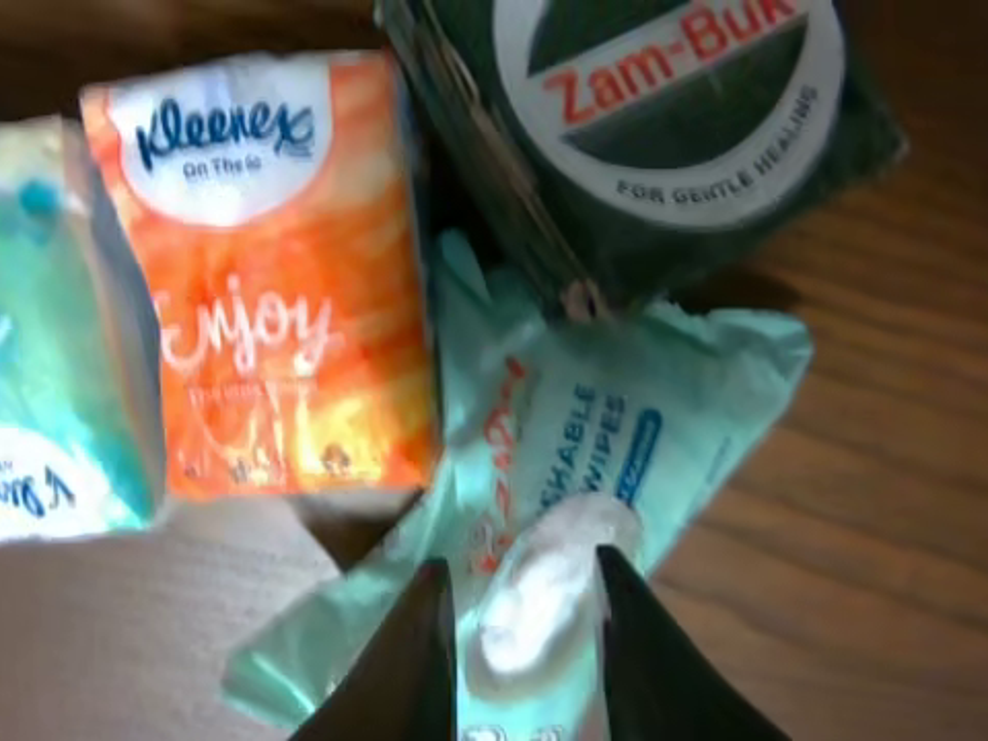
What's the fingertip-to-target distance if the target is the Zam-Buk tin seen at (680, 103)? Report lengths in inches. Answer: 3.1 inches.
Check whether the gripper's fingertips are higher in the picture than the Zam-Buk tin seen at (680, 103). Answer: No.
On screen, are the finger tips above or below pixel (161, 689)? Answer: Above.
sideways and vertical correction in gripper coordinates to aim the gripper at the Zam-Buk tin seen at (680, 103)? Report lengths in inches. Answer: Right: 1.0 inches; up: 2.6 inches.
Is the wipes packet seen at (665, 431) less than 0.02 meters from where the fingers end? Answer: No.
